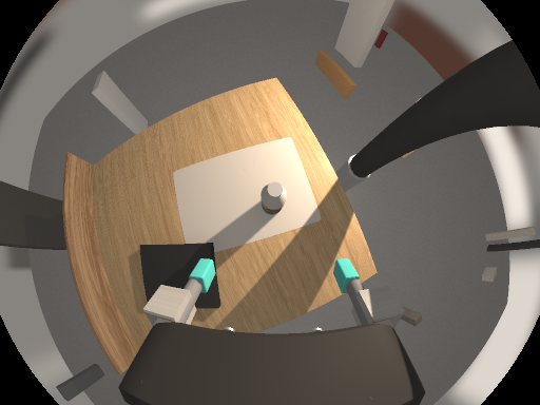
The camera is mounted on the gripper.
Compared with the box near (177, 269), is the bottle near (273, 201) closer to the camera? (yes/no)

yes

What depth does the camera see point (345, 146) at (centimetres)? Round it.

143 centimetres

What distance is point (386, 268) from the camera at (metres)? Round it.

1.24 metres

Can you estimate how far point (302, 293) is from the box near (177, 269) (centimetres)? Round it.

36 centimetres

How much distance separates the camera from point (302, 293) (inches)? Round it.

19 inches

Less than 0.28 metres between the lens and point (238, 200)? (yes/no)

no

